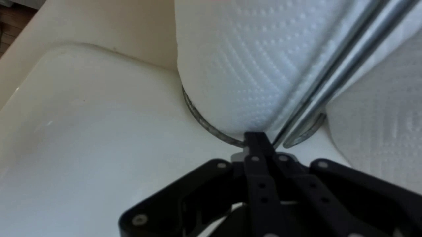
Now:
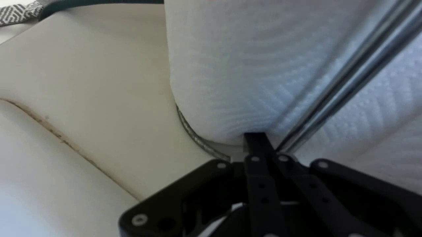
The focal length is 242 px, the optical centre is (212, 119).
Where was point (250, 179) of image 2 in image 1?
on the gripper
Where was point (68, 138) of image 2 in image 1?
[138, 58]
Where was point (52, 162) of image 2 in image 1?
[139, 72]
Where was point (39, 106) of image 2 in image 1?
[103, 41]
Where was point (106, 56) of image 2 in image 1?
out of view
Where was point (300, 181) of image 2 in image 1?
on the gripper
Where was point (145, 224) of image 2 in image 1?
on the gripper
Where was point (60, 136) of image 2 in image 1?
[131, 58]
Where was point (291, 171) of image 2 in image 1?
on the gripper
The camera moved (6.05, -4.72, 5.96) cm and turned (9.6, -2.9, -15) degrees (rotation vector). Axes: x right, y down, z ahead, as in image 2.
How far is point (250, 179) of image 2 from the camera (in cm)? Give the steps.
Match in image 1: it moves with the camera, so can't triangulate
Estimated depth ≈ 10.1 cm
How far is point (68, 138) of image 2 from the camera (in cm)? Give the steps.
Match in image 1: (138, 58)
Lens distortion: small
With the camera's turn undone = (138, 58) rotated by (-9.6, 2.9, 15) degrees = (166, 85)
Shift in x = 166 − 68 = 98 px
Pixels from centre = 166 − 212 = -46 px
Depth = (focal length × move right − pixels from centre × move ahead) ÷ shift = (242 × 6.05 − (-46) × 5.96) ÷ 98 = (1464.1 − (-274.16)) ÷ 98 = 1738.26 ÷ 98 = 17.7 cm
